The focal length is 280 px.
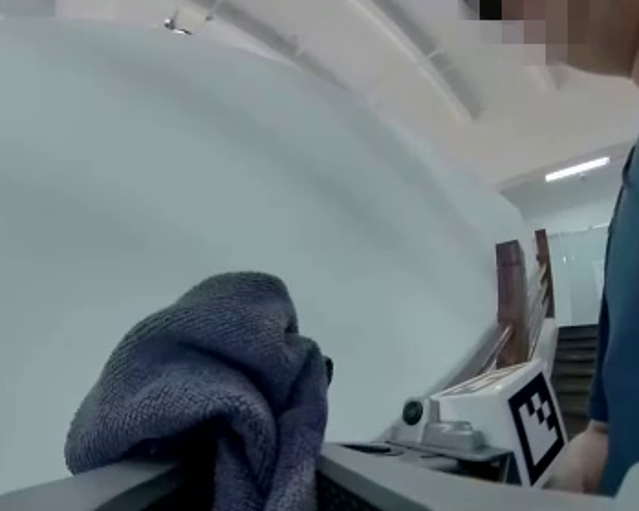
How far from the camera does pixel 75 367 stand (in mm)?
253

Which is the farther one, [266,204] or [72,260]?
[266,204]

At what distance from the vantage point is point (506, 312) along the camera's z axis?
4.337ft

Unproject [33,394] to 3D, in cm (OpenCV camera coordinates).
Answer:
(-35.6, 16.2, 20.4)

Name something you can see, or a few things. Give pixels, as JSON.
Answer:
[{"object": "cloth", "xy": [229, 413]}]

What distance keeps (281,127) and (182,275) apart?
415mm

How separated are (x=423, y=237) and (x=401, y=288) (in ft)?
0.831

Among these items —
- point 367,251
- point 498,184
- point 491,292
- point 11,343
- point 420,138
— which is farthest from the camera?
point 498,184

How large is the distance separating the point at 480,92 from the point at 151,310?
5659 mm

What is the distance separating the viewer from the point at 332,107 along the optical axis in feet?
2.563

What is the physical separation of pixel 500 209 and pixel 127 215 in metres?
2.362

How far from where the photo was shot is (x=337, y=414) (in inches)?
20.18

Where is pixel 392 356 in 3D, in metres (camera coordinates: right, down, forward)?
(0.192, 0.249, 0.672)

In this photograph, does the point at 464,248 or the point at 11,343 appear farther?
the point at 464,248

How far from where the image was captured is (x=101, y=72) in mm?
367

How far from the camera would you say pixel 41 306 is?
0.243 meters

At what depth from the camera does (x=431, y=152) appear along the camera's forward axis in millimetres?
1188

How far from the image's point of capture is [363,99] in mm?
916
